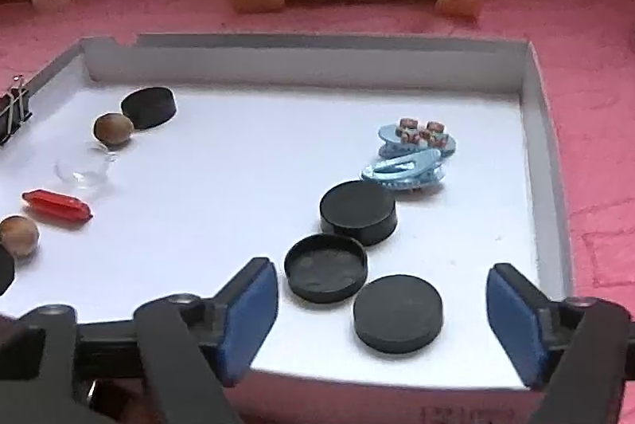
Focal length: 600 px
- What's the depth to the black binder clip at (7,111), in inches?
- Around 11.7 in.
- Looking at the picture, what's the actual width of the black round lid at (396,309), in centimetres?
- Around 3.2 cm.
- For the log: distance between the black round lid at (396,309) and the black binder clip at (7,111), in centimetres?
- Around 25.4 cm.
